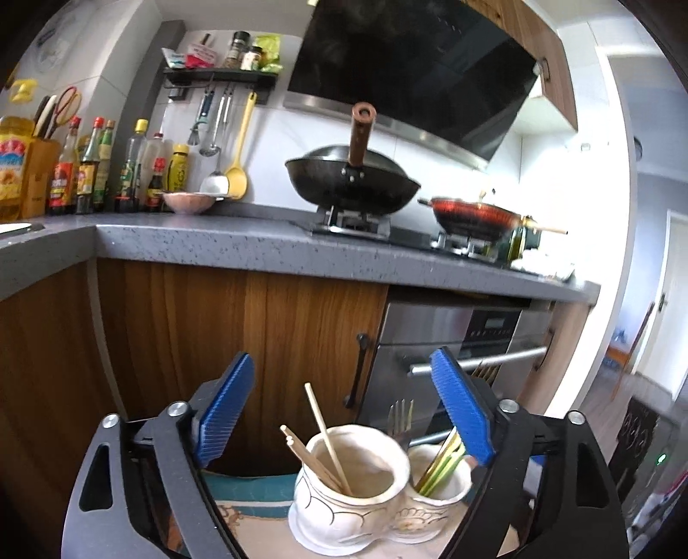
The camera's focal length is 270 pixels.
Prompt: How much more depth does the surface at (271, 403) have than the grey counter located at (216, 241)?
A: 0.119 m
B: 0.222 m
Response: A

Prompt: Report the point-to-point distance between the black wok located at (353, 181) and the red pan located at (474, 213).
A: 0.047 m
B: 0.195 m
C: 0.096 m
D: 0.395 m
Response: D

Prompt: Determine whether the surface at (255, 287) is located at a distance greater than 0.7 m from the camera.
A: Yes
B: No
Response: B

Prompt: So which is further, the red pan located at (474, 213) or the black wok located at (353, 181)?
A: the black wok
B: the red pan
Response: B

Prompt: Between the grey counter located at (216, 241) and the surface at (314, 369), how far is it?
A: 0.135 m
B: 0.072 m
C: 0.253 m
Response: C

